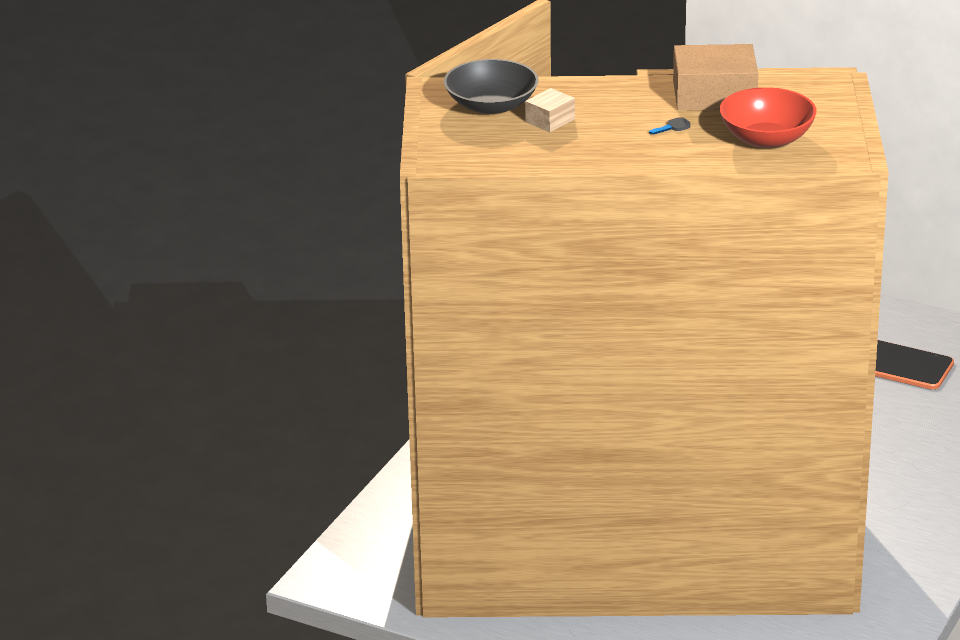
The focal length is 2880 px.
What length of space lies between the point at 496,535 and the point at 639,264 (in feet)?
1.25

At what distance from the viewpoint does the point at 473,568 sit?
3219 mm

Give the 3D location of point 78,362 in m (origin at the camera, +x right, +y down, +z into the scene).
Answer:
(-0.733, 0.078, 5.259)

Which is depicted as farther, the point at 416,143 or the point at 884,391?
the point at 884,391

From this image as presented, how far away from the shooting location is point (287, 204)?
18.840 feet

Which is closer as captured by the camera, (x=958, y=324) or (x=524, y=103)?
(x=524, y=103)

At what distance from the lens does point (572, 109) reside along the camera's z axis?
3051 mm

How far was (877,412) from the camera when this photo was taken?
3.59m

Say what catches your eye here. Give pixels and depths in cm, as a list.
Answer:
- block [550,110]: 302.4 cm
- bowl [767,116]: 304.1 cm

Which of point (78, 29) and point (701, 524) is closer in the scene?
point (701, 524)

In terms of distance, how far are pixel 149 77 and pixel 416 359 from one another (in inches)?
128.63

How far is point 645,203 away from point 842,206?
20.3cm

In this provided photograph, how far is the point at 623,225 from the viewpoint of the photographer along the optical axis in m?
2.98

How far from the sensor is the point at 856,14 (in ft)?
13.11

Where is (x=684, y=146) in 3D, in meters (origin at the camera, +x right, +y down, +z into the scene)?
(0.213, -0.181, 3.005)

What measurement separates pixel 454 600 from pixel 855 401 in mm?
510

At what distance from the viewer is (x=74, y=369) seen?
5239mm

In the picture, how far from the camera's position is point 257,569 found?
471.5 cm
